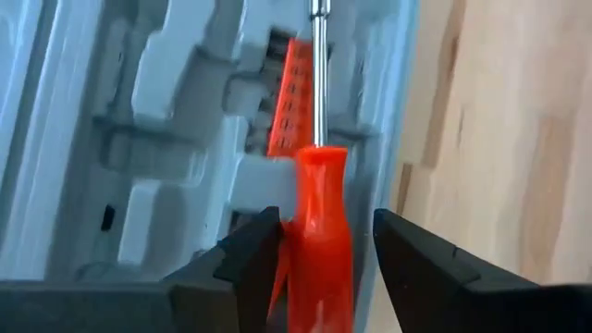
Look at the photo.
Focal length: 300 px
(1) Do you think pixel (490, 22) or pixel (358, 80) is closer to the camera?
Solution: pixel (358, 80)
(2) closer one? pixel (557, 280) / pixel (421, 269)
Solution: pixel (421, 269)
(3) Guess how far pixel (320, 197) is from the lens.
Solution: ~9.9 cm
(4) What depth would a depth sensor at the camera report for pixel (301, 15)?
Solution: ~11.9 cm
(5) At what distance from the camera does pixel (549, 217) appear?
Solution: ~17.6 cm
